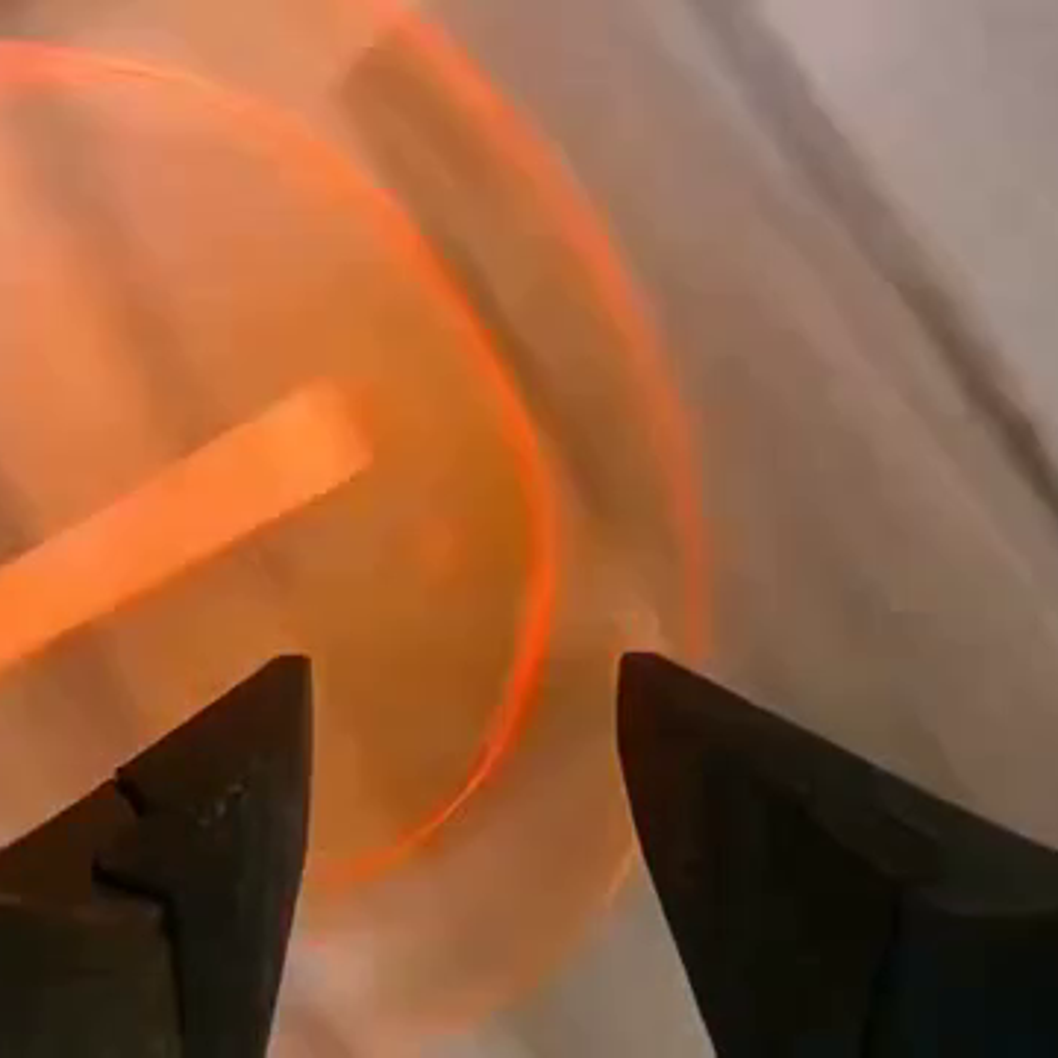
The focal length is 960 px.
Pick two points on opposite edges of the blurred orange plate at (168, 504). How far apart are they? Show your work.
Real size ≈ 1.6 cm
Edges: (76, 524), (125, 608)
Apparent size = √((125 - 76)² + (608 - 524)²) = 97 px
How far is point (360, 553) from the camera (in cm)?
12.9
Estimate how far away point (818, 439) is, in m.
0.10
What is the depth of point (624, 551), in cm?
11.1
